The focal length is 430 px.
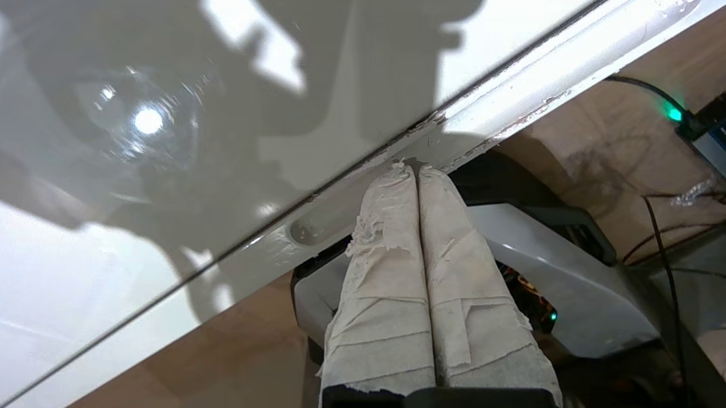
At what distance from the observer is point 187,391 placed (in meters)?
1.37

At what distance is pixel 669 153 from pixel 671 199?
0.12 meters

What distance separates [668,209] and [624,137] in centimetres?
24.0

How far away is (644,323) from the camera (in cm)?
73.1

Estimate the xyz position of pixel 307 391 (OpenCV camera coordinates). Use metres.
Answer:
(-0.131, 0.447, 1.025)

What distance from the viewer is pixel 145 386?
54.58 inches

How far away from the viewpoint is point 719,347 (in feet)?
3.87

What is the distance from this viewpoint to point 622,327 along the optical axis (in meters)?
0.74

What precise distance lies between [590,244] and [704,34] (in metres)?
0.39

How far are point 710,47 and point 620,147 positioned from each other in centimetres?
20.9

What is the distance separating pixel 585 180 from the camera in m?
0.85

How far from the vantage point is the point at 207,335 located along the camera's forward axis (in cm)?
118.9

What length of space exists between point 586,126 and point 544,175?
12.1 cm

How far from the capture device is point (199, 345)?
47.97 inches

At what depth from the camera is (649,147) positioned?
80.6 cm

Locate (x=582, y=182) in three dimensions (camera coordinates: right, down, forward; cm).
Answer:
(44.9, -4.5, 85.8)

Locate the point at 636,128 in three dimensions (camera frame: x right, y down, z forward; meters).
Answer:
(0.512, -0.142, 0.782)

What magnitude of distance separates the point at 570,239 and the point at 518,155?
214 mm
